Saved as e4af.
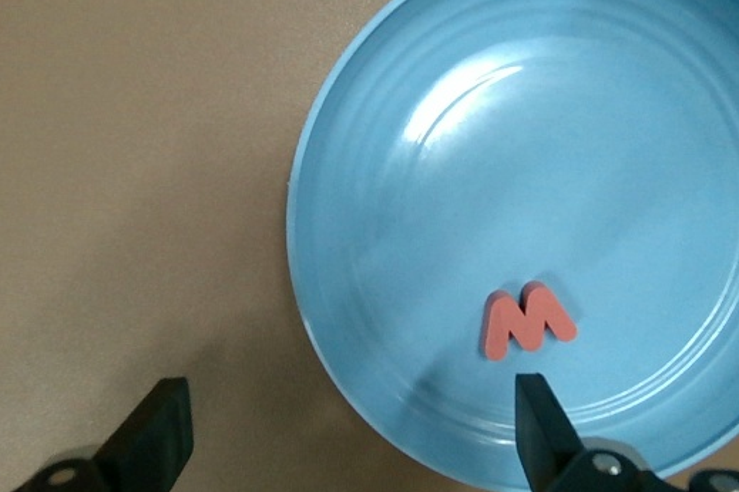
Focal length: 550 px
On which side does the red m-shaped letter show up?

Right.

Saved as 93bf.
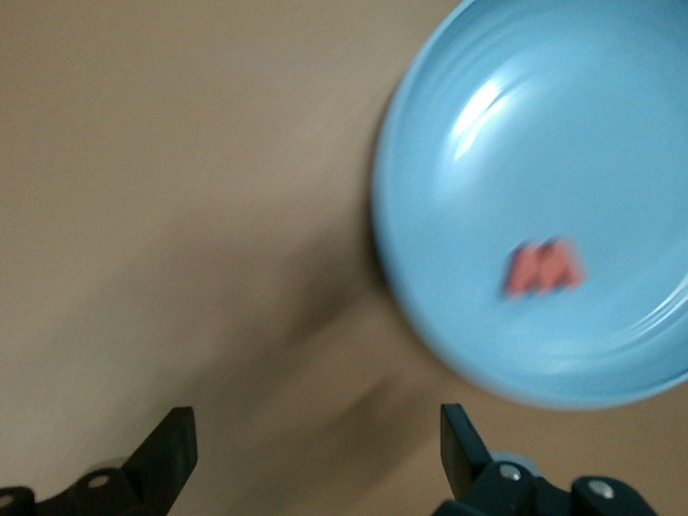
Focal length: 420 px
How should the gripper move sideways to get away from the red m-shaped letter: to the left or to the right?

Left.

